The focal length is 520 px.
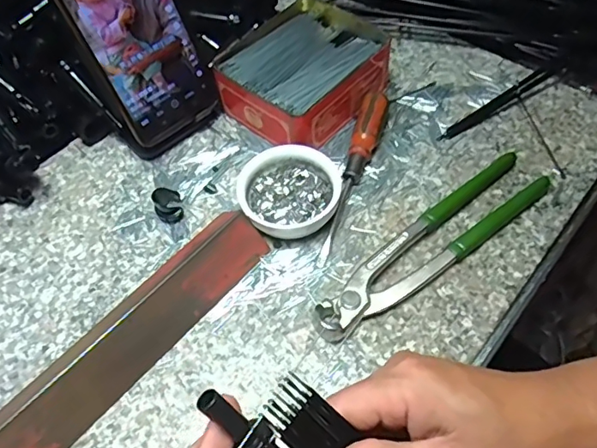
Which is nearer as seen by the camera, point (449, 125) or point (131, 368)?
point (131, 368)

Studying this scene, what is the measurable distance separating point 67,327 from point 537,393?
0.928 ft

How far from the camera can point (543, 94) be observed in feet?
1.462

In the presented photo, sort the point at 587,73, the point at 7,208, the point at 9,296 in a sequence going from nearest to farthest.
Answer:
the point at 9,296 → the point at 7,208 → the point at 587,73

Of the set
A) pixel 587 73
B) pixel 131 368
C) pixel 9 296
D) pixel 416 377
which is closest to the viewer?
pixel 416 377

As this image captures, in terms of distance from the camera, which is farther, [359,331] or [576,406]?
[359,331]

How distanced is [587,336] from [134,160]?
805 millimetres

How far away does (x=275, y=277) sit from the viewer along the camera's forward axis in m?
0.355

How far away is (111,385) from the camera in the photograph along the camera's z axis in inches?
12.38

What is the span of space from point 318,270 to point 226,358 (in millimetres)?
85

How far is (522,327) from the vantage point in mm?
861

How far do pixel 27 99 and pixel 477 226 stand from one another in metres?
0.350

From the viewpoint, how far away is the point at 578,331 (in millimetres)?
865

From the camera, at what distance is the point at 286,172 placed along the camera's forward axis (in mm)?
396

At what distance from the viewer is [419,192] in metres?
0.391

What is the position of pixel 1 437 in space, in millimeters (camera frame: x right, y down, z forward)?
(-164, 117, 288)

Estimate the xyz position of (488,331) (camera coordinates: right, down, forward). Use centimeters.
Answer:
(11.9, 6.8, 32.7)

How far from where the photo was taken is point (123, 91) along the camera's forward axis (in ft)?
1.256

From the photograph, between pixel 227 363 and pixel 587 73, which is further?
pixel 587 73

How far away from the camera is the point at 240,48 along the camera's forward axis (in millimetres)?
437

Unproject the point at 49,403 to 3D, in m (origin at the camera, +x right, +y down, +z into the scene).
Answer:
(-0.142, 0.102, 0.297)

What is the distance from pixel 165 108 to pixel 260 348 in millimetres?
202

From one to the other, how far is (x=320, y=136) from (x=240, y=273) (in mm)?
129
